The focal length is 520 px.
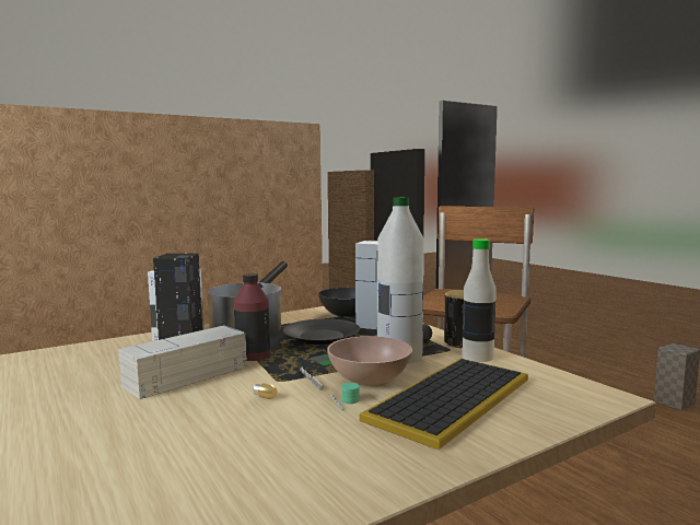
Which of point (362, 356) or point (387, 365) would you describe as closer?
point (387, 365)

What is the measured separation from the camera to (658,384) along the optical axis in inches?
88.01

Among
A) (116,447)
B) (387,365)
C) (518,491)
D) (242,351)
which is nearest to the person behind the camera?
(116,447)

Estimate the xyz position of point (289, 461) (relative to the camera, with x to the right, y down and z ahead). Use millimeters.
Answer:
(-75, 245, 636)

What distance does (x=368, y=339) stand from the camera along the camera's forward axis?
0.965 meters

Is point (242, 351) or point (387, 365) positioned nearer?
point (387, 365)

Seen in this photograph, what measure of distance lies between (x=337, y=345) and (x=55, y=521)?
508 millimetres

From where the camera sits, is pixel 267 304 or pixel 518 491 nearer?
pixel 267 304

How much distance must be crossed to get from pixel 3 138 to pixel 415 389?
1094 mm

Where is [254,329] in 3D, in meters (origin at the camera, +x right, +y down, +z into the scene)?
(-0.183, 0.129, 0.988)

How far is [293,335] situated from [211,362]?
0.821ft

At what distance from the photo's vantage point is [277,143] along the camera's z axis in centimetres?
155.3

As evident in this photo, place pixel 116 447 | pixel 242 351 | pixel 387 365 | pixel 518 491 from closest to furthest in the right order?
pixel 116 447
pixel 387 365
pixel 242 351
pixel 518 491

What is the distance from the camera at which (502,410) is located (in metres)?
0.772

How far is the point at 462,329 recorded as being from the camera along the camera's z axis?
1.055 metres

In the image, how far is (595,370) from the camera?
265.2cm

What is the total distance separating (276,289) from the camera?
125.3 centimetres

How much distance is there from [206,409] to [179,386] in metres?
0.110

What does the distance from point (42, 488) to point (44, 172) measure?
900 mm

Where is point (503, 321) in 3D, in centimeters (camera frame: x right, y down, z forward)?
(57.7, 22.0, 193.8)

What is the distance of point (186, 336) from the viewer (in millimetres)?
931

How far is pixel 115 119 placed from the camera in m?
1.311

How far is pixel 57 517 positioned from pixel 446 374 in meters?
0.585
